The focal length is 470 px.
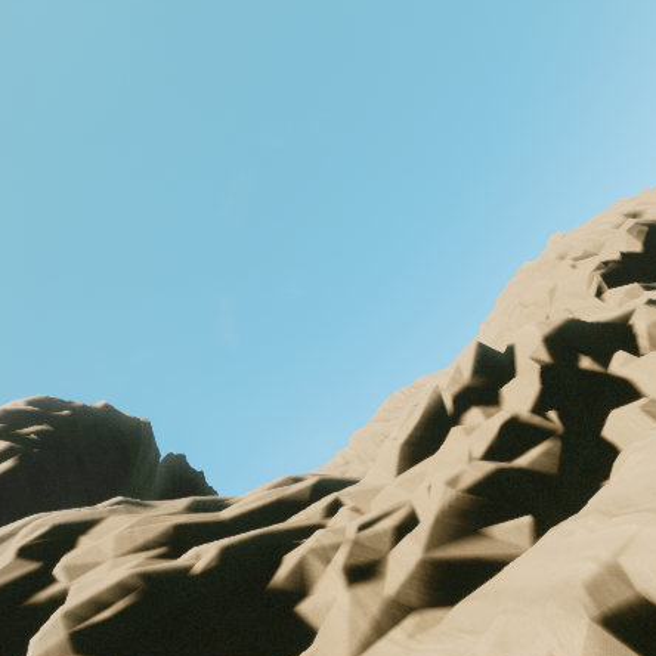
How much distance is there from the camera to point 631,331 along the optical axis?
1234 cm

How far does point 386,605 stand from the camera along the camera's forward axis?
874cm

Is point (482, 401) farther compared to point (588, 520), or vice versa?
point (482, 401)

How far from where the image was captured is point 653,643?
5.06 meters

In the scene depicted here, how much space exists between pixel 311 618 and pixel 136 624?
3.61 metres

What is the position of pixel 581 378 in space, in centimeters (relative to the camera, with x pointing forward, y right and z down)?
(1203, 658, 134)

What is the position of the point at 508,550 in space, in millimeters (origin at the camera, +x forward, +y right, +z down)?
(8867, 3438, 4212)

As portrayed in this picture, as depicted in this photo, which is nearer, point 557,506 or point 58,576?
point 557,506

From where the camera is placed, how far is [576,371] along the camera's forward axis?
12.2m

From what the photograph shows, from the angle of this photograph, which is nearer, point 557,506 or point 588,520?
point 588,520

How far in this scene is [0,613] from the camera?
11.4 m

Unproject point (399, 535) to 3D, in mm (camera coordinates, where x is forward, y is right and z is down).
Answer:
(9785, 1505, 4307)

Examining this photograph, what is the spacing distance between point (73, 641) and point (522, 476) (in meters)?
9.77

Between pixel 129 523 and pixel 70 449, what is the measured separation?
3094cm

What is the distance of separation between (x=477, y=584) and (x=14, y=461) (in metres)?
32.7

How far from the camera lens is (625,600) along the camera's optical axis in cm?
540

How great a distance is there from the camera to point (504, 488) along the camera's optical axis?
10019 millimetres

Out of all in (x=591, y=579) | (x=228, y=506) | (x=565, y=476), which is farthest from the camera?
(x=228, y=506)

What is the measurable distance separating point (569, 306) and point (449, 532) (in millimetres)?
10639

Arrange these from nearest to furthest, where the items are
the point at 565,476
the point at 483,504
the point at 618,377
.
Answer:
the point at 483,504, the point at 565,476, the point at 618,377

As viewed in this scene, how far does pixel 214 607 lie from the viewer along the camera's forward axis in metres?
9.83

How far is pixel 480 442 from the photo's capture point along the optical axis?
1127 cm

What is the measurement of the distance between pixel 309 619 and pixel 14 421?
41948 mm
